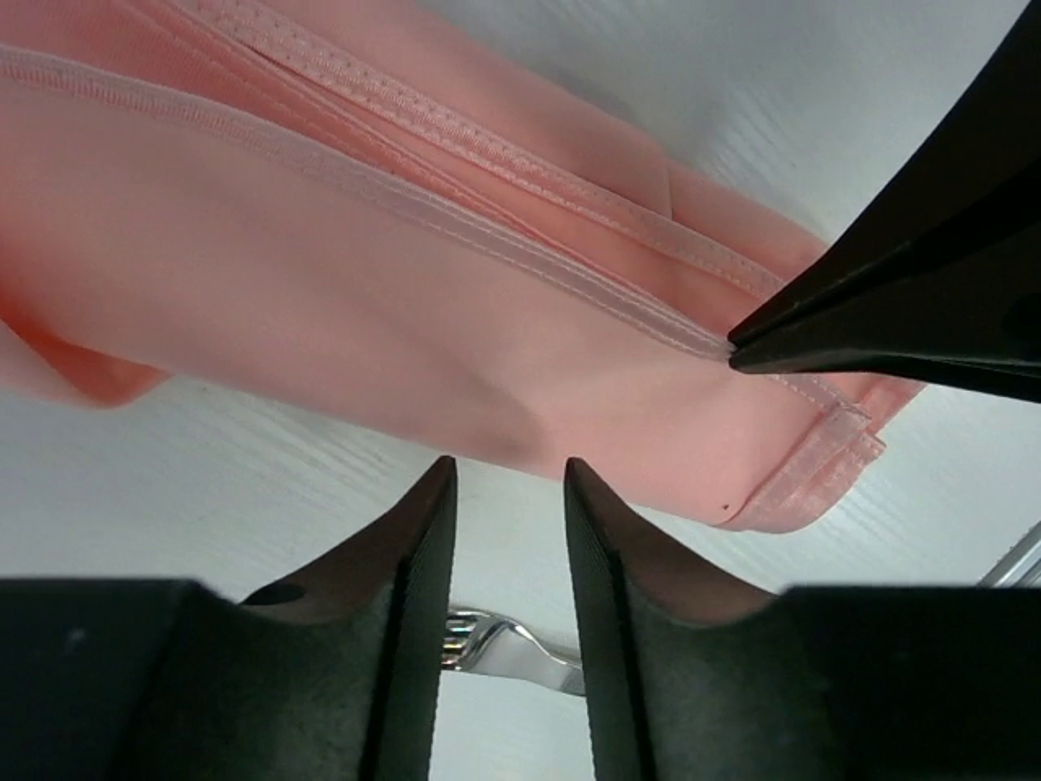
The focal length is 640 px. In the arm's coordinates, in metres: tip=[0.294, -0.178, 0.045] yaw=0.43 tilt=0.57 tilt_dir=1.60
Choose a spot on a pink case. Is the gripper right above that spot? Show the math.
Pink case: pixel (322, 207)
Going straight down, the gripper lands at: (493, 445)
Gap right in the picture ≈ -0.036 m
Gap up in the picture ≈ 0.061 m
Picture right, in the arm's axes = (cos(yaw), sin(yaw)) = (cos(0.43), sin(0.43)) = (0.909, 0.417)
Picture up, in the arm's axes = (-sin(yaw), cos(yaw)) = (-0.417, 0.909)
Move = gap right · picture right + gap up · picture up = -0.036 · (0.909, 0.417) + 0.061 · (-0.417, 0.909) = (-0.058, 0.040) m
Goal = tip + move = (0.294, -0.178) + (-0.058, 0.040) = (0.236, -0.138) m
Distance to move = √((-0.058)² + 0.040²) = 0.070 m
Lined up (within 0.02 m)? 0.070 ≥ 0.02, so no
